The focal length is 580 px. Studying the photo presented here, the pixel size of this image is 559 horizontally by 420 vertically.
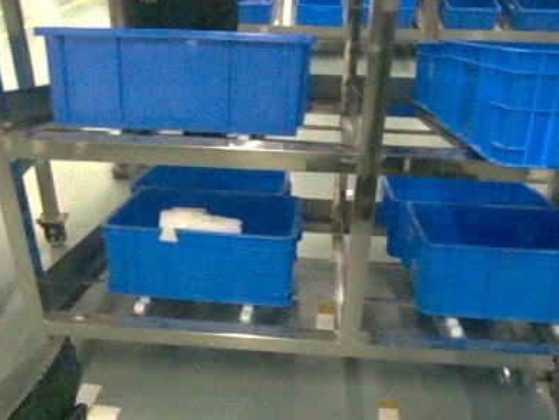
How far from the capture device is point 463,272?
1.24 meters

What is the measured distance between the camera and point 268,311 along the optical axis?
145.9 cm

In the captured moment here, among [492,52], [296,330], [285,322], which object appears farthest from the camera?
[285,322]

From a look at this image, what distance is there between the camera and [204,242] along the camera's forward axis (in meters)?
1.24

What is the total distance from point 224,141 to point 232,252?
0.988ft

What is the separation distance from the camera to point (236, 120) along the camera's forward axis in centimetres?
103.7

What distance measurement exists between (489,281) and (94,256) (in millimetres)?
970

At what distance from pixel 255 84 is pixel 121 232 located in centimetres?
46.1

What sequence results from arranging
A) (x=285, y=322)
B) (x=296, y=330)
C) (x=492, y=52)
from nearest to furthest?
(x=492, y=52) → (x=296, y=330) → (x=285, y=322)

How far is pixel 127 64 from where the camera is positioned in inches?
40.04

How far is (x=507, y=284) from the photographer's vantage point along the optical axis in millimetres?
1237

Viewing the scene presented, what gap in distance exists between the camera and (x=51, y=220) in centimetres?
190.4

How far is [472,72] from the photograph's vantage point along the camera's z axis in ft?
3.27

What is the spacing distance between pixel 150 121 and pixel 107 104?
0.270 ft

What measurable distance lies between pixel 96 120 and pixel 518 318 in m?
0.96

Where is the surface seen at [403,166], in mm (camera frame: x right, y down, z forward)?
(208, -74, 987)

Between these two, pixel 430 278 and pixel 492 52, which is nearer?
pixel 492 52

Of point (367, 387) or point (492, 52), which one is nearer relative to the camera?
point (492, 52)

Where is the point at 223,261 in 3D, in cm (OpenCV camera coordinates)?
(-12.1, 11.0, 125.3)

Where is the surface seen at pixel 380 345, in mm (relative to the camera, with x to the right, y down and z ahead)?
(204, 277, 1178)

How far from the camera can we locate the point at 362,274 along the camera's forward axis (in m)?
1.10

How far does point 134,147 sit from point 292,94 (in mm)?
288
